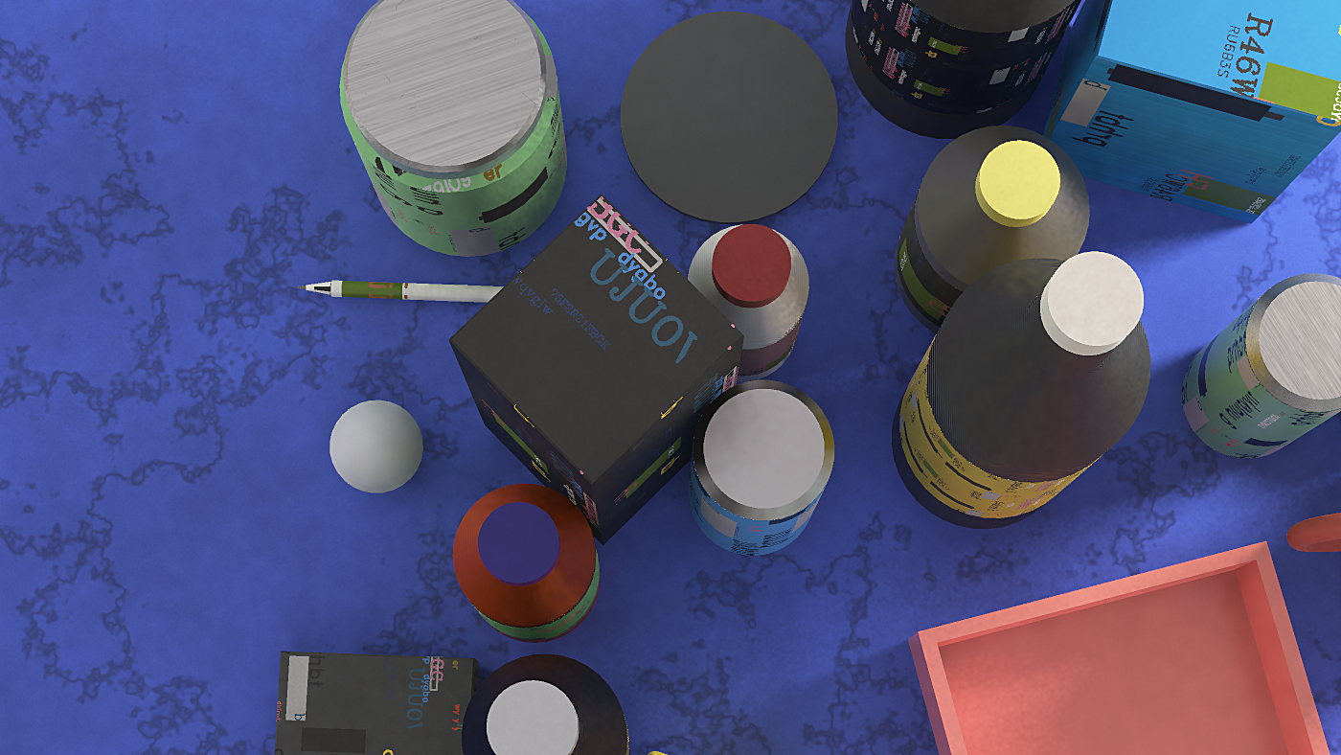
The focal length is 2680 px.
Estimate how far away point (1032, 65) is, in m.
1.069
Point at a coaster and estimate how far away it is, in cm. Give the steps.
Location: (729, 117)
Edges: (621, 117), (837, 117)
Span in the image = 837 − 621 = 216 px
Physical span ≈ 9.3 cm
Distance from the camera = focal length × physical span ÷ span in the image = 2680 × 9.3 ÷ 216 = 115.4 cm
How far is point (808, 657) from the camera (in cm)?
111.7
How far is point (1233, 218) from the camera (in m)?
1.148
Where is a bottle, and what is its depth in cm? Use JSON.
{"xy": [755, 291], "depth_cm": 101.2}
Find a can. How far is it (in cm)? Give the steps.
Location: (1269, 370)
Edges: (1241, 314), (1312, 427)
Span in the image = √((1312 − 1241)² + (427 − 314)²) = 133 px
Physical span ≈ 5.3 cm
Distance from the camera = focal length × physical span ÷ span in the image = 2680 × 5.3 ÷ 133 = 106.8 cm
